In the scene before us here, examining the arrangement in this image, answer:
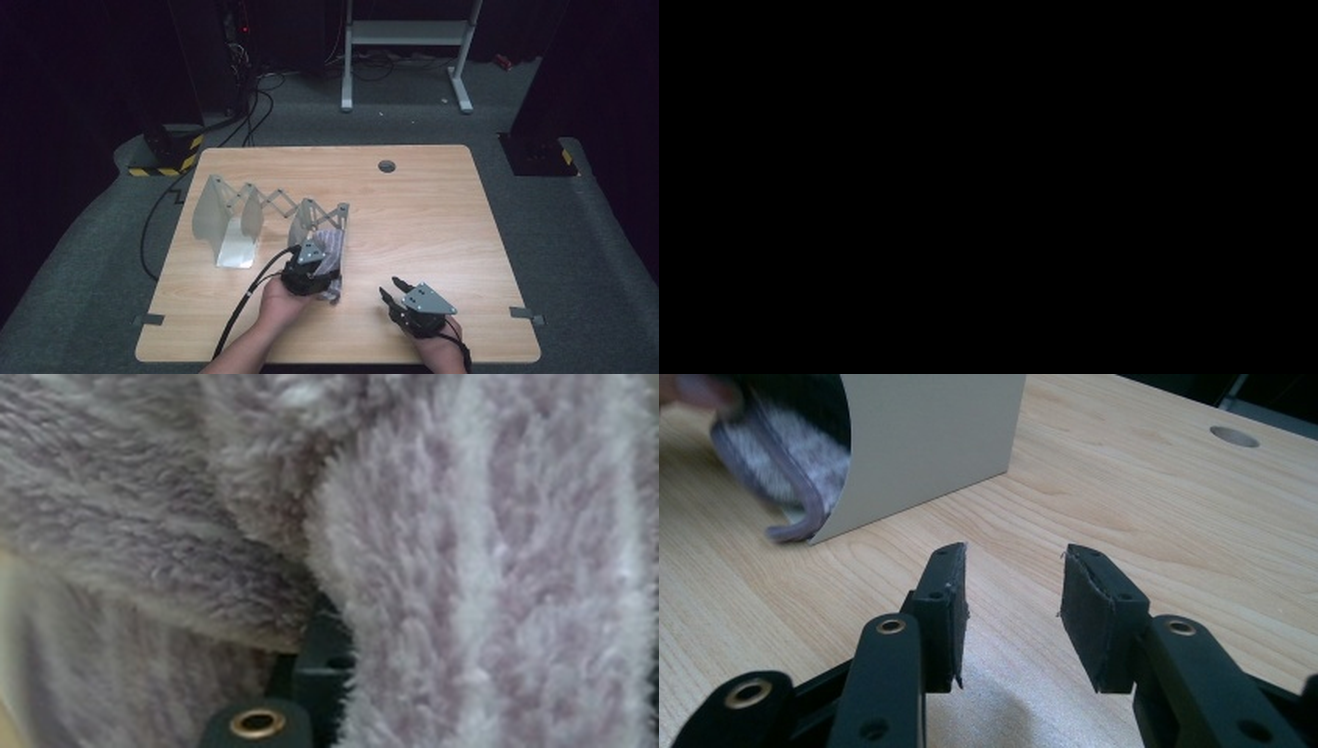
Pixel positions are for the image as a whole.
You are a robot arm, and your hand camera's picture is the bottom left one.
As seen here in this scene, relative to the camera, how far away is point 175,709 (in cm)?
10.2

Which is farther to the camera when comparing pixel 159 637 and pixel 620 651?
pixel 159 637

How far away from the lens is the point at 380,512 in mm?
74

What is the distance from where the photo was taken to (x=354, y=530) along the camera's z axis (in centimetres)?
7.6

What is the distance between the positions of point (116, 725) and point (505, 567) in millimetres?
65

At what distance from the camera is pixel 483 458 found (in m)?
0.071

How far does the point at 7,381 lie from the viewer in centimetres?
9.0

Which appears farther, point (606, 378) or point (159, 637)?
point (159, 637)

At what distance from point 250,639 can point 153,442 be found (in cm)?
3.2

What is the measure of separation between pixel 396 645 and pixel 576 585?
2.0cm

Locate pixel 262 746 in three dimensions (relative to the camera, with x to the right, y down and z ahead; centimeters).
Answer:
(-0.7, 1.9, 7.0)

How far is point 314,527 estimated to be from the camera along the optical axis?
0.272ft

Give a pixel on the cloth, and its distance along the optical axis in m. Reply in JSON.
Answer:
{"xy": [477, 524], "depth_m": 0.070}

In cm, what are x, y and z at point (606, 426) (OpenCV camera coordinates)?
(3.1, -1.5, 7.2)

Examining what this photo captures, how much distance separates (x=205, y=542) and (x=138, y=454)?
1.5cm

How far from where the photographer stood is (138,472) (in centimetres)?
9.6

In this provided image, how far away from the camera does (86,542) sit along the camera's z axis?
100 millimetres
